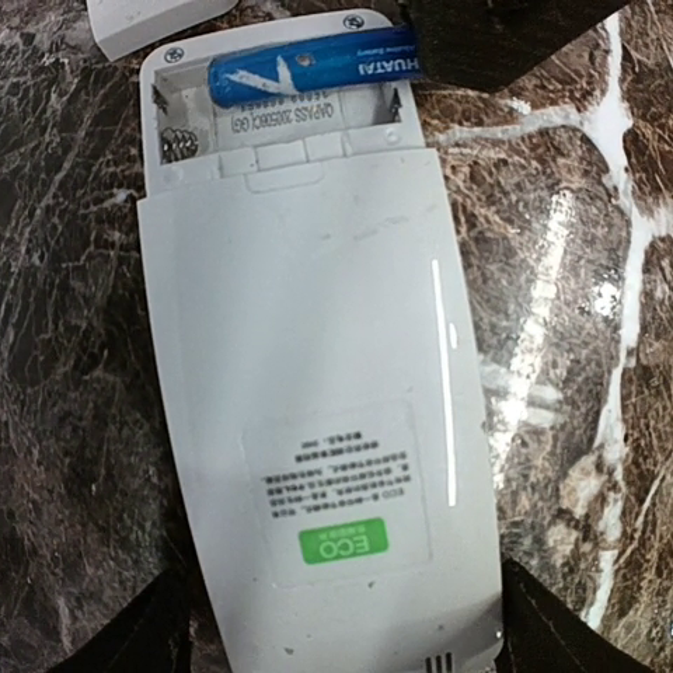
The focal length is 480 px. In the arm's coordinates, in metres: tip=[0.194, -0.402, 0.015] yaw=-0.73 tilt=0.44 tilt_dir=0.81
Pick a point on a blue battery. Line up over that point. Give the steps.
Blue battery: at (368, 56)
Where the gripper would land: (342, 593)
Error right in the picture ≈ 0.006 m
Error up in the picture ≈ 0.104 m
Picture right, in the arm's axes = (cos(yaw), sin(yaw)) = (cos(-0.73), sin(-0.73)) = (0.745, -0.667)
Picture up, in the arm's axes = (-sin(yaw), cos(yaw)) = (0.667, 0.745)
Move = error right · picture right + error up · picture up = 0.006 · (0.745, -0.667) + 0.104 · (0.667, 0.745) = (0.074, 0.073) m
New position = tip + move = (0.194, -0.402) + (0.074, 0.073) = (0.268, -0.329) m
Length of the move = √(0.074² + 0.073²) = 0.104 m
Lined up to begin with (within 0.02 m)? 0.104 ≥ 0.02, so no
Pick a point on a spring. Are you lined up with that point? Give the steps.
Spring: at (178, 140)
Where the gripper would land: (342, 593)
Error right in the picture ≈ -0.030 m
Error up in the picture ≈ 0.092 m
Picture right, in the arm's axes = (cos(yaw), sin(yaw)) = (cos(-0.73), sin(-0.73)) = (0.745, -0.667)
Picture up, in the arm's axes = (-sin(yaw), cos(yaw)) = (0.667, 0.745)
Move = error right · picture right + error up · picture up = -0.030 · (0.745, -0.667) + 0.092 · (0.667, 0.745) = (0.039, 0.089) m
New position = tip + move = (0.194, -0.402) + (0.039, 0.089) = (0.233, -0.313) m
Length of the move = √(0.039² + 0.089²) = 0.097 m
Lined up (within 0.02 m)? 0.097 ≥ 0.02, so no
